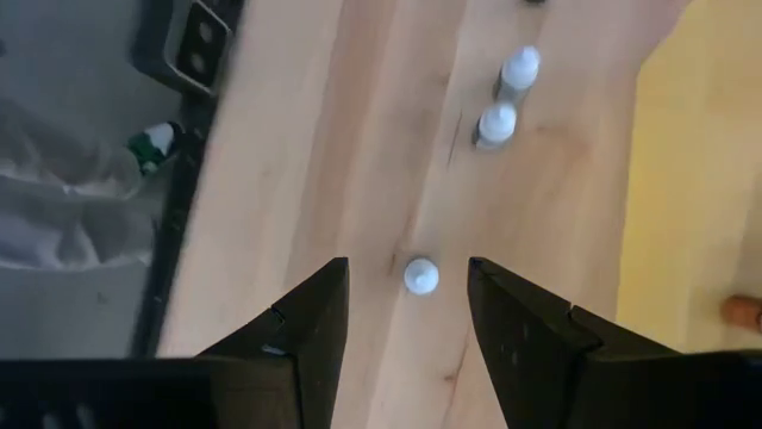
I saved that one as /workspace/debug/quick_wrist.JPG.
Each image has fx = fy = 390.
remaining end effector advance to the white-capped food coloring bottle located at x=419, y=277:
0.08 m
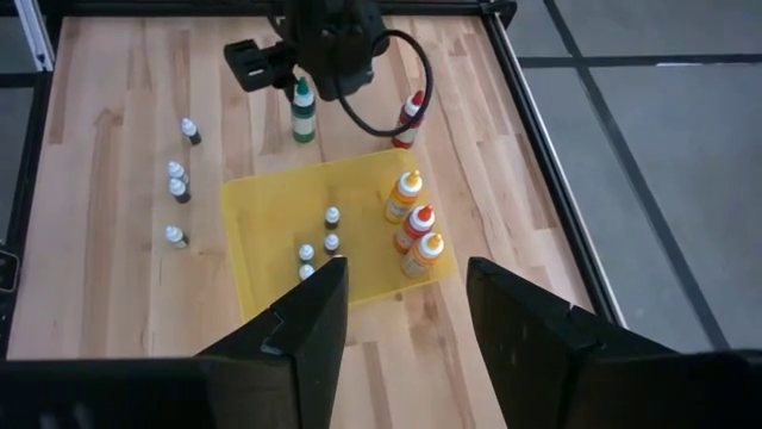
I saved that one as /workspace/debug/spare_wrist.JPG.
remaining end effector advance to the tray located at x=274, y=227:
0.39 m
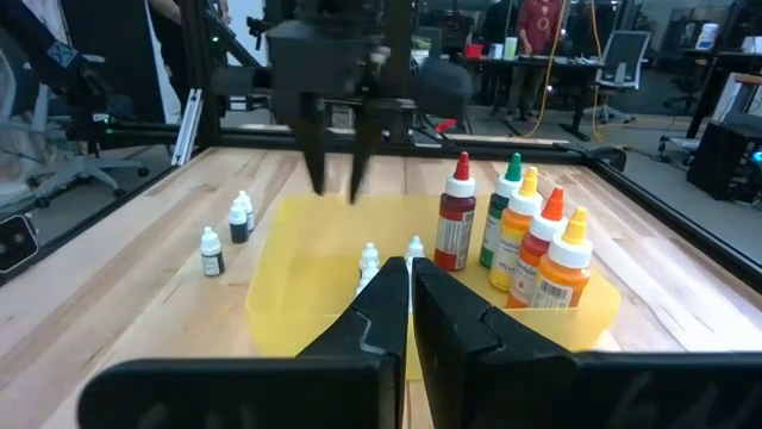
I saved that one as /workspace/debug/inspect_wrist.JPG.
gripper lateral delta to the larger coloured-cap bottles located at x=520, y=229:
0.11 m right
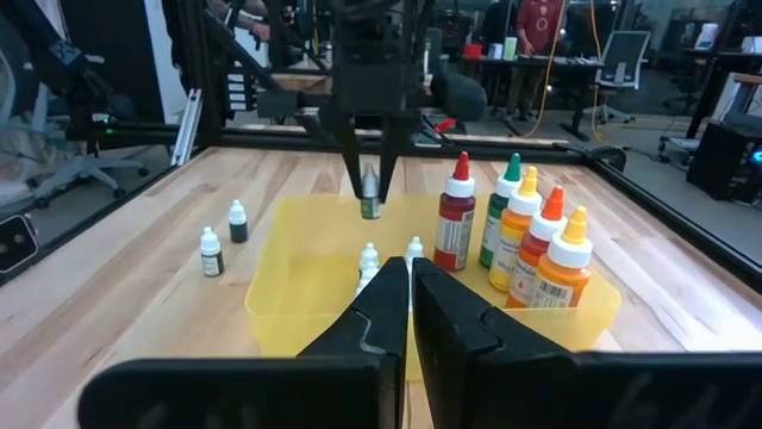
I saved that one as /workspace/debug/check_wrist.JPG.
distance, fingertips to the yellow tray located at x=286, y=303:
0.26 m
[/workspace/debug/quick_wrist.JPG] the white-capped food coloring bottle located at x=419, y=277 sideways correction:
0.01 m right
